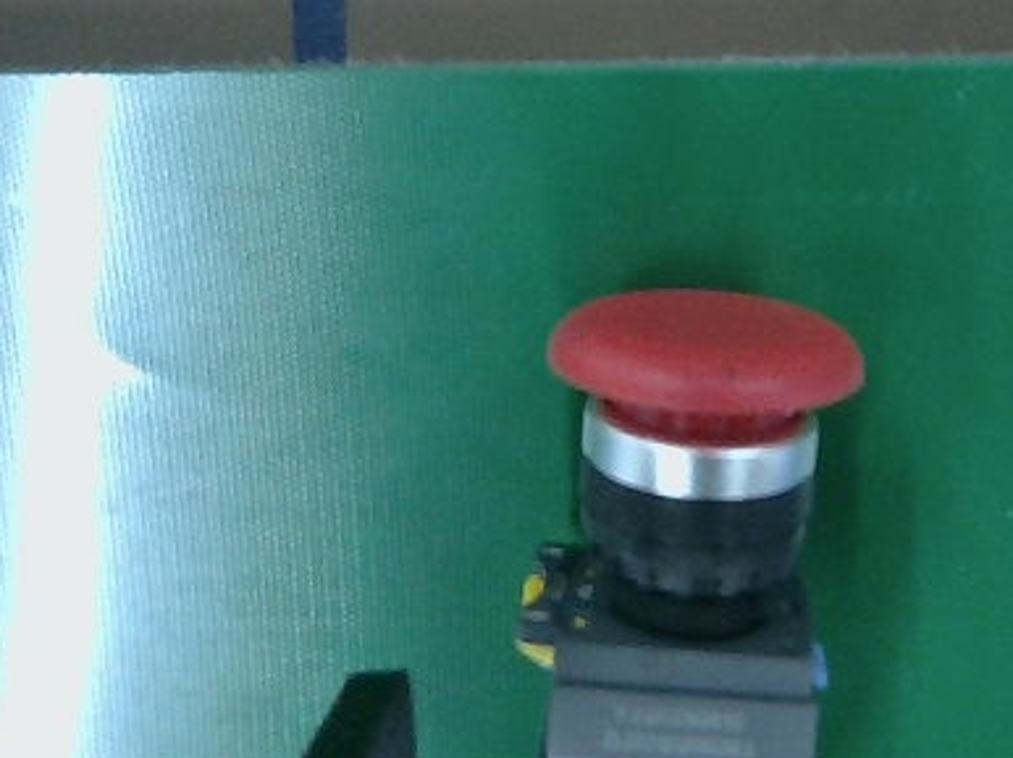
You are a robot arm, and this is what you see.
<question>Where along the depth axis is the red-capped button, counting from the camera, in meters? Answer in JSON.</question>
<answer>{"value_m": 0.149}</answer>
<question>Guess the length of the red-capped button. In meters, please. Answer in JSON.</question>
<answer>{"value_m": 0.041}</answer>
